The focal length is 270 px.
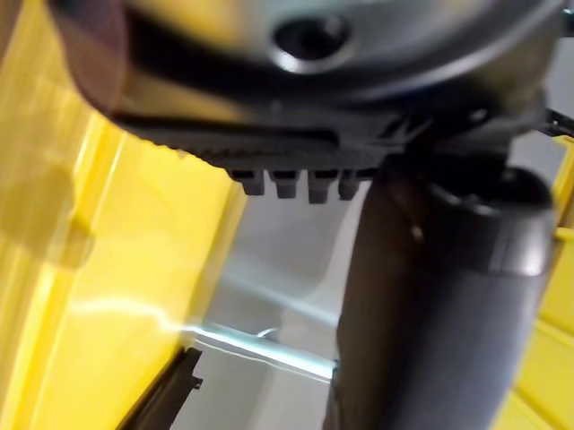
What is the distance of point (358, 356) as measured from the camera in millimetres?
66

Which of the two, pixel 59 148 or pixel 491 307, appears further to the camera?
pixel 59 148

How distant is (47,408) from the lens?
14.5 centimetres

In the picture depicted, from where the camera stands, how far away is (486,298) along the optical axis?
0.154 ft

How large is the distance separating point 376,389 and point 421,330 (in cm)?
2.0

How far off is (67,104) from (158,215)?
0.118 meters

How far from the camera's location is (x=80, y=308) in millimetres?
145

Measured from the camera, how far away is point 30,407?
0.436ft

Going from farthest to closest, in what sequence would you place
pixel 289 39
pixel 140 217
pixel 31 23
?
1. pixel 140 217
2. pixel 31 23
3. pixel 289 39

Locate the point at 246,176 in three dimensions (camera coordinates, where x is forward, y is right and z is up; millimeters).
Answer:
(104, -21, 21)

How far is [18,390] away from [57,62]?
0.155 meters

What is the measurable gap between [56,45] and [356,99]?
12.3 cm

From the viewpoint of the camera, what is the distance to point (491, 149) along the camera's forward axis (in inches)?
2.09

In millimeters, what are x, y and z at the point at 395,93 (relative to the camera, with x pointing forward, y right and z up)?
(45, 16, 23)

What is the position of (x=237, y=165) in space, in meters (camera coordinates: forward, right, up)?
(0.078, -0.018, 0.019)

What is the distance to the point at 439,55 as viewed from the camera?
0.042m

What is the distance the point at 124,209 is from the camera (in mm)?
156

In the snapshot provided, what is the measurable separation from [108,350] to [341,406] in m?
0.196

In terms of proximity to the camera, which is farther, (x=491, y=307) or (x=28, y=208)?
(x=28, y=208)

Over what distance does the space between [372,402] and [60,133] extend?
0.143 m

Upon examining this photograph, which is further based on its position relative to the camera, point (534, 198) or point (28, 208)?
point (28, 208)

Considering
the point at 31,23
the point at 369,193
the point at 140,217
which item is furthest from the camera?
the point at 140,217

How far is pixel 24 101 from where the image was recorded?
0.100 meters
